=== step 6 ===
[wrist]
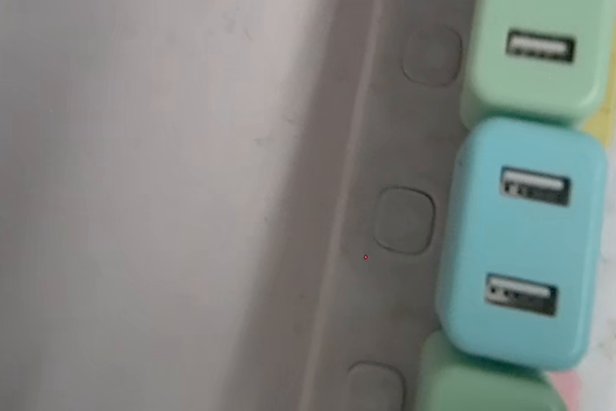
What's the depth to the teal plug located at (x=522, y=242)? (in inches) Looks like 4.1 in.
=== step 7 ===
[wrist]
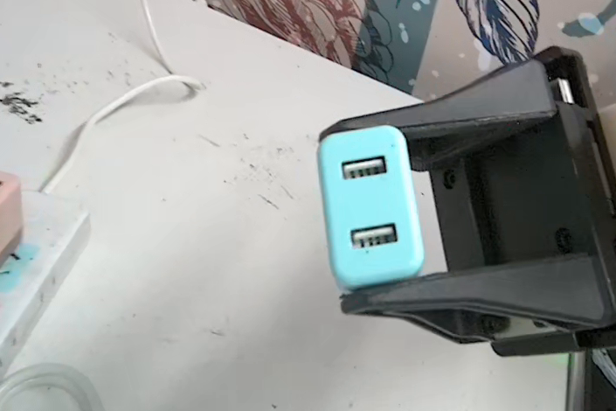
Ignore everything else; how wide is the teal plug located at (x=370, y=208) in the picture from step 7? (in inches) Roughly 1.0 in.
